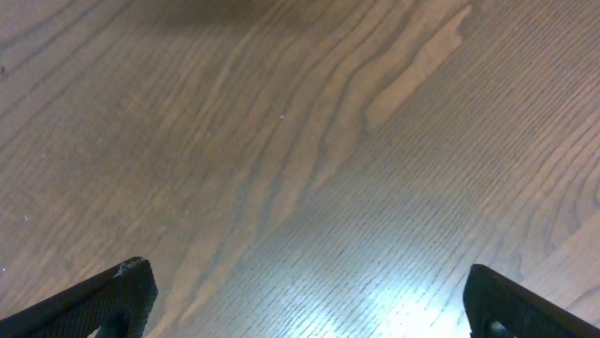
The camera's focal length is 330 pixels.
Input: please estimate depth for the point at 227,164
I need it in centimetres. Roughly is fine. Just the number.
Output: 26
Input: Tell me which of the point at 74,81 and the point at 114,275 sits nearer to the lens.
Output: point at 114,275
Input: Camera distance of the point at 90,201? I need it in centimetres. Roughly is fine. Just the number.
Output: 27
Input: Give the 3D distance separating the point at 227,164 and the point at 90,201. I need it in centimetres. Roughly is fine. Just the number.
Output: 12
Input: Camera distance of the point at 128,127? I need it in centimetres. Roughly is fine. Just the number.
Output: 26
Input: Distance from camera to the point at 408,237: does it exceed 50 centimetres?
Output: nope
Input: How far away does the point at 197,77 sit from the point where this was shot? I need it in centimetres. Roughly is fine. Just the number.
Output: 26
